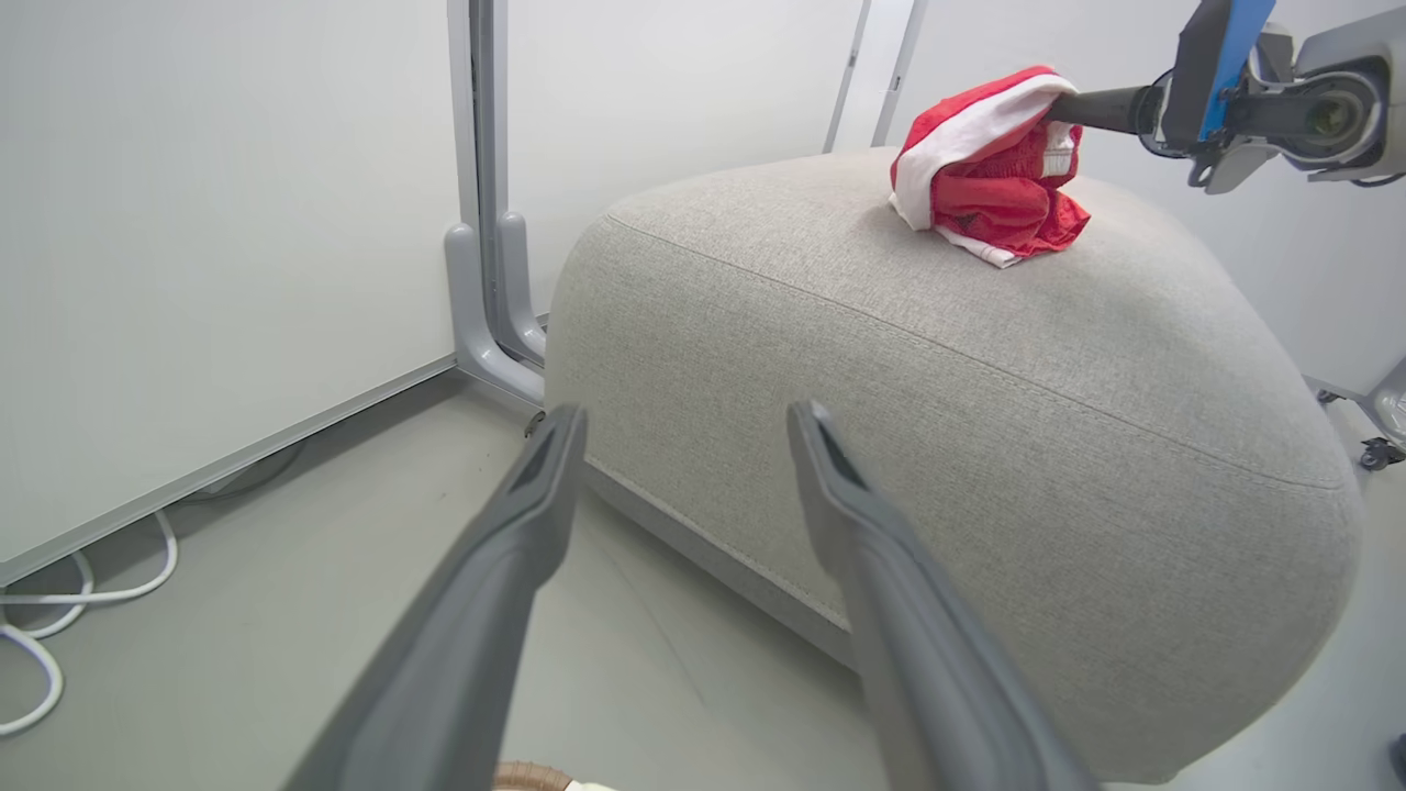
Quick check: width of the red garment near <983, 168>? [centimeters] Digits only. 12.0
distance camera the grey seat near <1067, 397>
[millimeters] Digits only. 282
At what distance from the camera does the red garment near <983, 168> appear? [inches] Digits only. 13.3
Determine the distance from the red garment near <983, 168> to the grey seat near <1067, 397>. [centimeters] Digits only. 15.5
